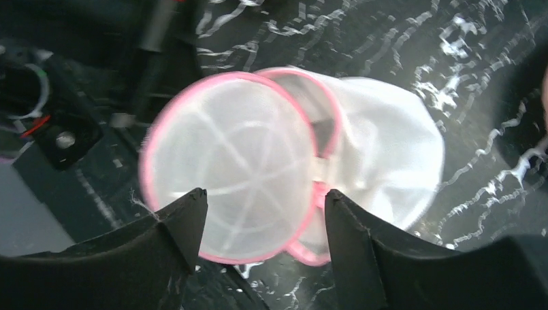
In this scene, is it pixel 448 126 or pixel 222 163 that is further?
pixel 448 126

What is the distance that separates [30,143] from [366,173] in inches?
15.36

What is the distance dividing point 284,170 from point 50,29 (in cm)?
14.5

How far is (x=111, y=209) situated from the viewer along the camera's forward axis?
0.336 metres

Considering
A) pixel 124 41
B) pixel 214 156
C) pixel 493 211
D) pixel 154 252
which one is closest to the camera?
pixel 154 252

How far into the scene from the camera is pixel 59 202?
0.346 metres

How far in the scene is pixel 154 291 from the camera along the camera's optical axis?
0.278 ft

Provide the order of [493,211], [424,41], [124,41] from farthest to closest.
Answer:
1. [424,41]
2. [493,211]
3. [124,41]

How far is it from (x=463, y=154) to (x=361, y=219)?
0.243m

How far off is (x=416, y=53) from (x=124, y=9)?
269 millimetres

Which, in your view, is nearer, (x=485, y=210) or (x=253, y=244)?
(x=253, y=244)

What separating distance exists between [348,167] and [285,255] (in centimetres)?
12.1

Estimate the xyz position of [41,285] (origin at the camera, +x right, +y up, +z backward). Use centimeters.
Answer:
(-3.9, -2.2, -4.9)

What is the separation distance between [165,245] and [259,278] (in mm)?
233

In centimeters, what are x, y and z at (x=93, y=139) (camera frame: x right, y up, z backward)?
(-21.1, 1.9, -34.7)

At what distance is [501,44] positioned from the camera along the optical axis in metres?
0.287

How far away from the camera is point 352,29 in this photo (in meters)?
0.311

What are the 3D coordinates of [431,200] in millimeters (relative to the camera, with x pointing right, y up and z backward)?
(154, -45, -284)

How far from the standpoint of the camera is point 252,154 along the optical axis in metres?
0.198

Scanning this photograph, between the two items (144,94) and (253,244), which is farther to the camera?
(253,244)

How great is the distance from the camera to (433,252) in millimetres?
64

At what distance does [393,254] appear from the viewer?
63 millimetres

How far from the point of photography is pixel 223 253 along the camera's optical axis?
20.8 cm
